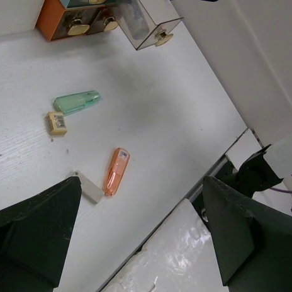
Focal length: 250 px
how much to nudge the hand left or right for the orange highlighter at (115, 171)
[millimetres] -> Left 48 mm
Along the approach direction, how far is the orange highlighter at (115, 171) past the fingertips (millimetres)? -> About 145 mm
